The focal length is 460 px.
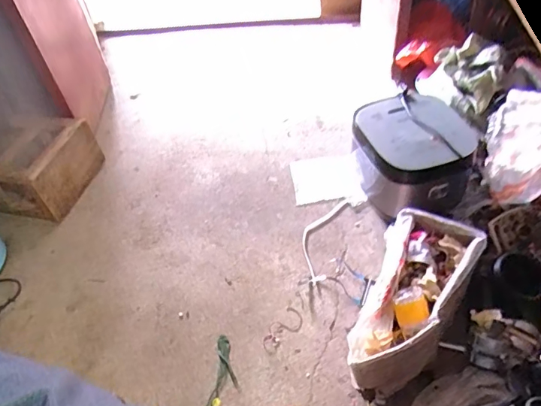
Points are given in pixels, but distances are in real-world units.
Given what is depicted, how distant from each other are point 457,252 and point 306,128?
0.760 m

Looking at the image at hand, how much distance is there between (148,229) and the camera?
1330 millimetres

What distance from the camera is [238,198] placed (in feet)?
4.562

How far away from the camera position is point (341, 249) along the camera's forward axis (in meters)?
1.227

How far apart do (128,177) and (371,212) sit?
77.1 centimetres

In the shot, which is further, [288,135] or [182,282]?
[288,135]

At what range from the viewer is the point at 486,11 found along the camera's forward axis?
155.2cm

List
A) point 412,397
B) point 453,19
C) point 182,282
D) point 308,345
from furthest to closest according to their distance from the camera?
point 453,19
point 182,282
point 308,345
point 412,397

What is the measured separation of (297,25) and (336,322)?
154.1 centimetres

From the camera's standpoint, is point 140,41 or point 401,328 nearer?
point 401,328

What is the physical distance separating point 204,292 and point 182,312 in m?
0.075

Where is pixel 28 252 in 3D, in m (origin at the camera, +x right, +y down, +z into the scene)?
(-0.684, 0.142, 1.302)

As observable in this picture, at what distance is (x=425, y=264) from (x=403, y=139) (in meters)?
0.356

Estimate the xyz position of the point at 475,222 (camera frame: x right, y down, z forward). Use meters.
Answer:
(0.516, 0.048, 1.158)

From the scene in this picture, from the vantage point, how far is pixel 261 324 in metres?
1.100

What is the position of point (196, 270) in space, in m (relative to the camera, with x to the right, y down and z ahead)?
(-0.196, 0.178, 1.219)

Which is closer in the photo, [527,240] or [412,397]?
[412,397]

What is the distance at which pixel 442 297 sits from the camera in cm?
90.4

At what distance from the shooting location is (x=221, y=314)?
111.9 cm

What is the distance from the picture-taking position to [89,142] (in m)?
1.396

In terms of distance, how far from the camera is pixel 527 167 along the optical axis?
103.8 cm

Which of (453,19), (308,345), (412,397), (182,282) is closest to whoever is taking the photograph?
(412,397)

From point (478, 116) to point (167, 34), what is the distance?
1415 millimetres
